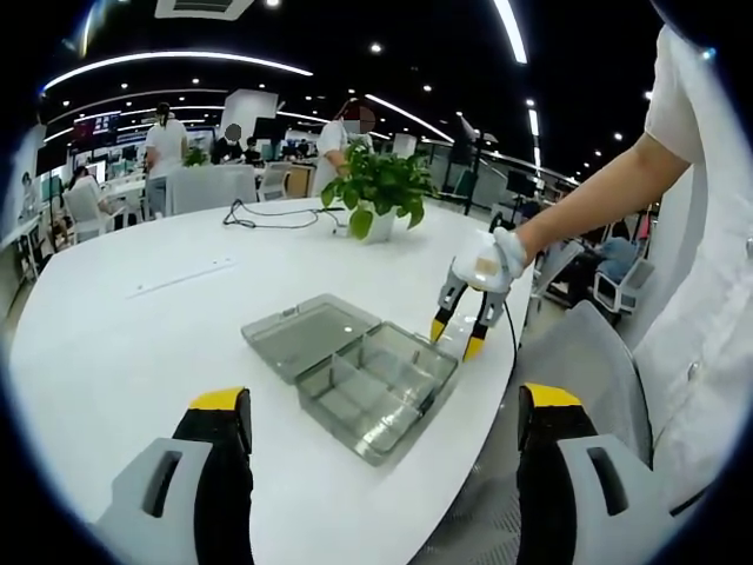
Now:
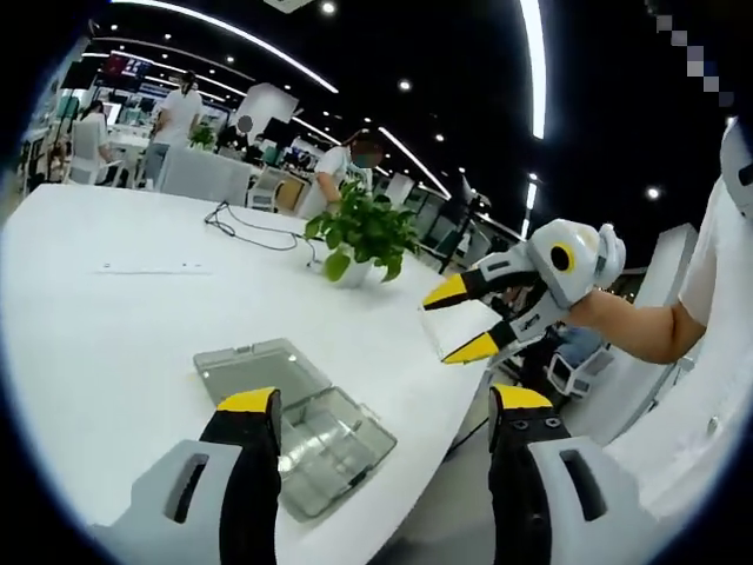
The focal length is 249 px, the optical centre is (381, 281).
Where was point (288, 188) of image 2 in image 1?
[296, 178]
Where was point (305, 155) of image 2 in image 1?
[302, 144]
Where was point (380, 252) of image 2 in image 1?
[399, 200]
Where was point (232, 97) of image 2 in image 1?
[211, 114]
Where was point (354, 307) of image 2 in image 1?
[389, 257]
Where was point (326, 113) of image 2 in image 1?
[309, 97]
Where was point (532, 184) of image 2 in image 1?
[531, 110]
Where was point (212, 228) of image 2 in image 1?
[232, 227]
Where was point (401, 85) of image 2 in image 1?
[373, 48]
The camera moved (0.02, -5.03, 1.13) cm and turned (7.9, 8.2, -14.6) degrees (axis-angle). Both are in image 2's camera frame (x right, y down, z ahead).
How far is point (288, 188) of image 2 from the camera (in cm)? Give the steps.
In image 1: (296, 178)
Lens distortion: too large to triangulate
Estimated depth ~ 417.7 cm
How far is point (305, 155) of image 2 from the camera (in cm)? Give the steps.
In image 1: (302, 144)
Lens distortion: too large to triangulate
Estimated depth ~ 491.6 cm
